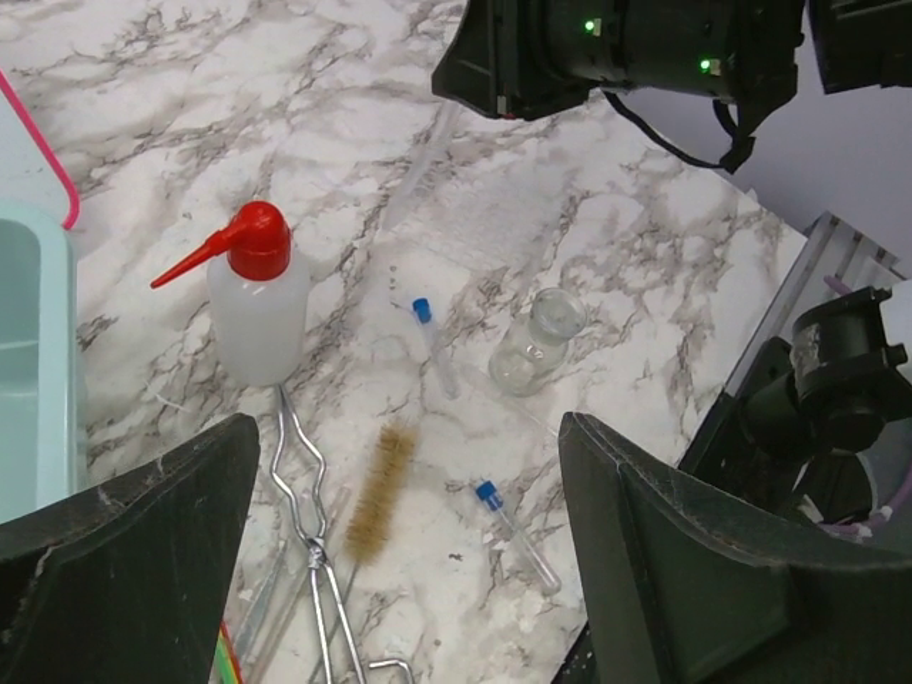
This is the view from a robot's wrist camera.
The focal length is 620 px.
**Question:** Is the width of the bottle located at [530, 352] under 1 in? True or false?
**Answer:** False

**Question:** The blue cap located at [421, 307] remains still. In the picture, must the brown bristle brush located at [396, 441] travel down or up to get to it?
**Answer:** Up

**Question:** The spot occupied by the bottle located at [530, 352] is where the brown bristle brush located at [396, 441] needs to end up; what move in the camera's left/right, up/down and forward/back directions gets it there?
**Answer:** Right: 3.6 in / up: 2.4 in / forward: 0.3 in

